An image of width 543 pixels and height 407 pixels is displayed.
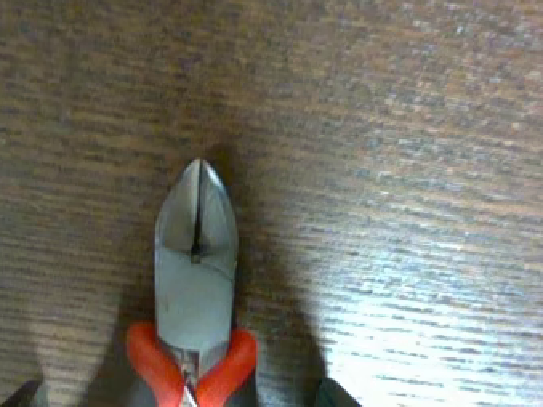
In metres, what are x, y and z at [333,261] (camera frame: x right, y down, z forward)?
(0.010, 0.010, 0.092)

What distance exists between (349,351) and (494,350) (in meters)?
0.026

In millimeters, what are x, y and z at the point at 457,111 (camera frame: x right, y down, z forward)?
(29, -15, 88)

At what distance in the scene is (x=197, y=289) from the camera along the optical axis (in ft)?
0.278

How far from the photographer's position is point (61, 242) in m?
0.084

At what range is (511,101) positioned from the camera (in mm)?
89

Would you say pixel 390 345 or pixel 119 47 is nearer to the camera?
pixel 119 47

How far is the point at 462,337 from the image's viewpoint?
3.92 inches

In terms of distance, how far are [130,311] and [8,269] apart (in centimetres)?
2.2

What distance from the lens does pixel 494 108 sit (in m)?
0.089

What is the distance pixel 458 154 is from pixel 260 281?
0.038m

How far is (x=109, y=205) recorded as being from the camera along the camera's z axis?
0.084 meters

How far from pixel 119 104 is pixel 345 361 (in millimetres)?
61

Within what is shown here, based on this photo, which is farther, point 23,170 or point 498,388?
point 498,388

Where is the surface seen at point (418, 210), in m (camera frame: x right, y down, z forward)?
(0.024, 0.001, 0.092)

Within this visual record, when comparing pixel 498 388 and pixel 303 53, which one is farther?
pixel 498 388

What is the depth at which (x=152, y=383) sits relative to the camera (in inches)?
3.38

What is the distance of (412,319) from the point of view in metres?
0.097

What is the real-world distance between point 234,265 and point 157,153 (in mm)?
23

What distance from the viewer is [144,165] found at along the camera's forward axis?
0.083 meters

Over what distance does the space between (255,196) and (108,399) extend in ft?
0.156
